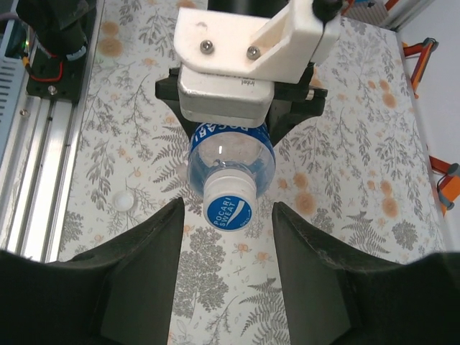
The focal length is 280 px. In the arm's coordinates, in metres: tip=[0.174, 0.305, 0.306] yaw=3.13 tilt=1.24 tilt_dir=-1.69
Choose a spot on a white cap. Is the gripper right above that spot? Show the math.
White cap: pixel (230, 205)
Where the gripper would land: (225, 209)
Error right in the picture ≈ 0.002 m
Error up in the picture ≈ 0.002 m
Picture right, in the arm's axes = (cos(yaw), sin(yaw)) = (cos(3.13), sin(3.13)) = (-1.000, 0.012)
Picture up, in the arm's axes = (-sin(yaw), cos(yaw)) = (-0.012, -1.000)
Move = error right × picture right + error up × picture up = 0.002 × (-1.000, 0.012) + 0.002 × (-0.012, -1.000) = (-0.002, -0.002) m
Target = tip + move = (0.174, 0.305) + (-0.002, -0.002) = (0.172, 0.303) m
Length of the move = √((-0.002)² + (-0.002)²) = 0.003 m
Lined up (within 0.02 m)? 0.003 < 0.02, so yes
